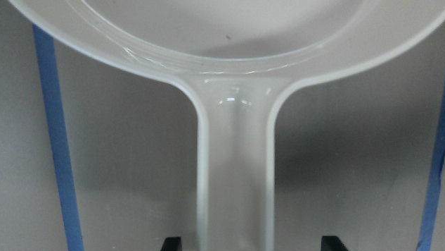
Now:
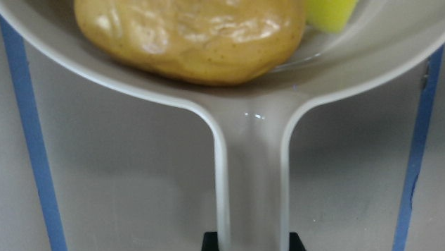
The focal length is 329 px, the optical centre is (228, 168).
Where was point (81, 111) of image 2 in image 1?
[102, 70]
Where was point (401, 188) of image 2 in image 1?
[429, 163]
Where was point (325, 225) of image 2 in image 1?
[349, 201]
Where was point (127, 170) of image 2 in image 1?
[145, 134]
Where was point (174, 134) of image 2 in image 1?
hidden
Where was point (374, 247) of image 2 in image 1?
[401, 228]
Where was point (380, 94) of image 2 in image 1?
[407, 60]
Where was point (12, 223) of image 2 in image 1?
[24, 188]
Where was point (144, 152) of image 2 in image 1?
[163, 116]
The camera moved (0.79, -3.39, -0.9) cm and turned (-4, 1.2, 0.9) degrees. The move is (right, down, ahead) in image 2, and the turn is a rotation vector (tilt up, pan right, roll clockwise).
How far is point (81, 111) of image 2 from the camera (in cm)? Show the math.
In image 1: (102, 70)
Lens distortion: small
With the camera's turn undone = (102, 70) rotated by (4, -1.2, -0.9) degrees = (89, 46)
Shift in y = 46 − 111 = -65 px
Pixels from centre = 46 − 168 = -122 px
Depth = (focal length × move down − pixels from centre × move ahead) ÷ shift = (329 × (-3.39) − (-122) × (-0.9)) ÷ (-65) = (-1115.31 − 109.8) ÷ (-65) = -1225.11 ÷ (-65) = 18.8 cm
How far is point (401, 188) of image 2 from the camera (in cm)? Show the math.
In image 1: (429, 163)
Lens distortion: small
With the camera's turn undone = (429, 163) rotated by (4, -1.2, -0.9) degrees = (420, 137)
Shift in y = 137 − 188 = -51 px
Pixels from centre = 137 − 168 = -31 px
Depth = (focal length × move down − pixels from centre × move ahead) ÷ shift = (329 × (-3.39) − (-31) × (-0.9)) ÷ (-51) = (-1115.31 − 27.9) ÷ (-51) = -1143.21 ÷ (-51) = 22.4 cm
